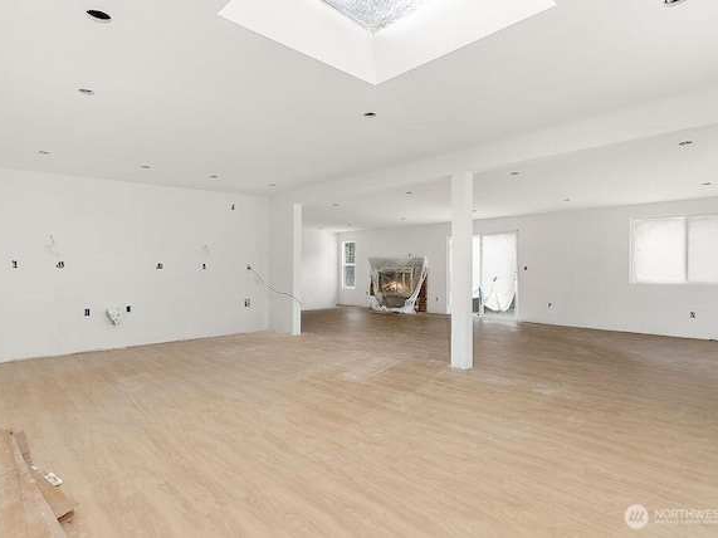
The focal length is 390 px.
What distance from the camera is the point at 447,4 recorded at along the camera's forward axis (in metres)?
2.33

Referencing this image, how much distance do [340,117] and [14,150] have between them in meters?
3.68

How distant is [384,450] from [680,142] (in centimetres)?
404

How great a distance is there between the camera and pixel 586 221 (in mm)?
7952

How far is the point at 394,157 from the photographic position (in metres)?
4.65

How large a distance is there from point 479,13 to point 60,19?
2.25 metres

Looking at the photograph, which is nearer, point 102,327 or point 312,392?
point 312,392

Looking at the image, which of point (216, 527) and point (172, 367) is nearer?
point (216, 527)

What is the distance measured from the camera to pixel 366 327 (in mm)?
7729

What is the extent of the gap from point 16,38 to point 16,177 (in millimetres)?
3754

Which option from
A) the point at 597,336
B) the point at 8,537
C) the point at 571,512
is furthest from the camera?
the point at 597,336

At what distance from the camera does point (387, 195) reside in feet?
21.1

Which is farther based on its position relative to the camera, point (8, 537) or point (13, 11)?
point (13, 11)

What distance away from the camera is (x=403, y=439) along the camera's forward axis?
2618 mm

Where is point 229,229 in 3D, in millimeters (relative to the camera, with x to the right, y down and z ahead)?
(-2326, -710, 6828)

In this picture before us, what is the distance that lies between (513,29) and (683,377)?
4150mm

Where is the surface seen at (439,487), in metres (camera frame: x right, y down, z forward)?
(0.42, 1.15, 2.05)

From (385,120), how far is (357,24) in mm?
878

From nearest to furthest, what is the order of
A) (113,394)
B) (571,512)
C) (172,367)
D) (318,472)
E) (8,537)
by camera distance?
(8,537) → (571,512) → (318,472) → (113,394) → (172,367)

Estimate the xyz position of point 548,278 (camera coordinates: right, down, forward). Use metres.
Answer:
(4.10, 0.20, 8.49)

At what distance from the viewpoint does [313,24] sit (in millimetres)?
2390

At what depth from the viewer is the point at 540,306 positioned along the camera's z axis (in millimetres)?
8614

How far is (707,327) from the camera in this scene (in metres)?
6.67
